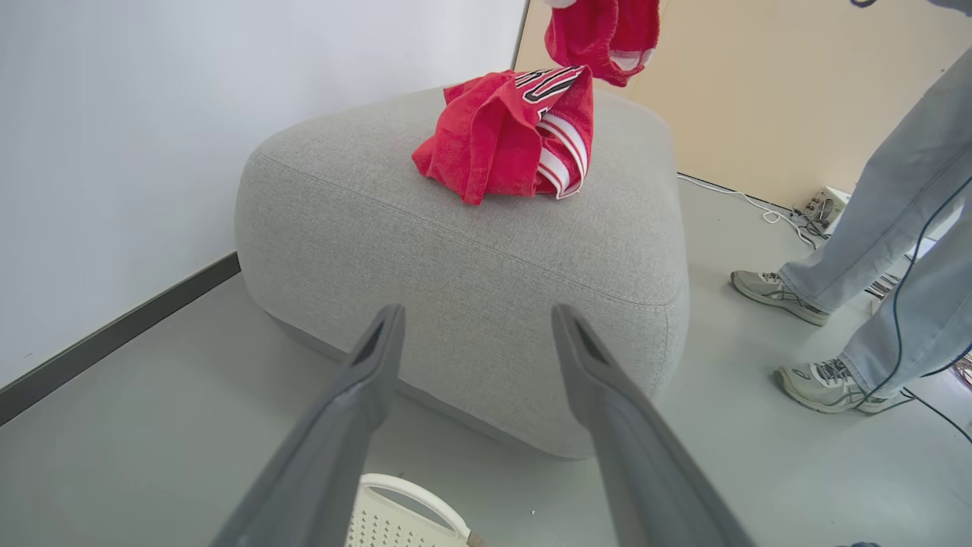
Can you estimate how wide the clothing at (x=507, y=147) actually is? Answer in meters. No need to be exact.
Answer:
0.10 meters.
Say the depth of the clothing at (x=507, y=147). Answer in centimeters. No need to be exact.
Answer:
32 centimeters.
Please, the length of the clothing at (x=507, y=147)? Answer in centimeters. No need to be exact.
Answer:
16 centimeters.
